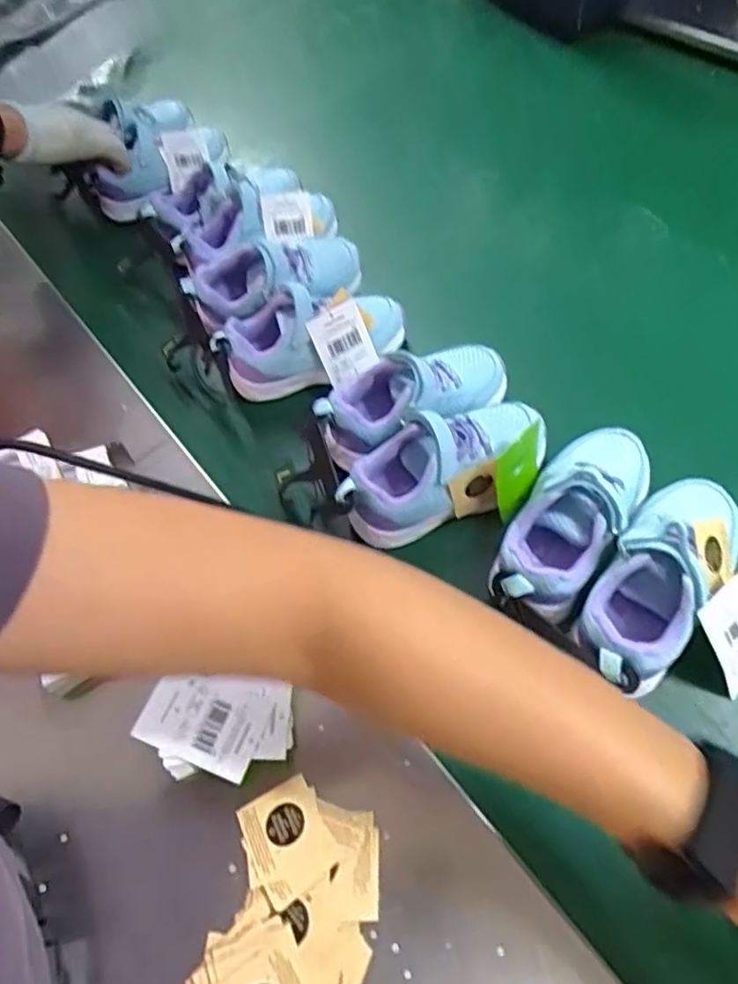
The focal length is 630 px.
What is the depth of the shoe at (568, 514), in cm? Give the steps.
Opposite edges: (616, 427), (501, 604)
Physical span parallel to the image plane: about 14.7 cm
Span in the image = sqrt((616 - 501)^2 + (604 - 427)^2) = 211 px
Distance from the camera = focal length * physical span / span in the image = 630 * 14.7 / 211 = 43.9 cm
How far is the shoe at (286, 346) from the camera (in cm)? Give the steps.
Opposite edges: (232, 385), (399, 304)
Physical span parallel to the image plane: about 16.5 cm
Span in the image = sqrt((399 - 232)^2 + (385 - 304)^2) = 186 px
Distance from the camera = focal length * physical span / span in the image = 630 * 16.5 / 186 = 55.9 cm
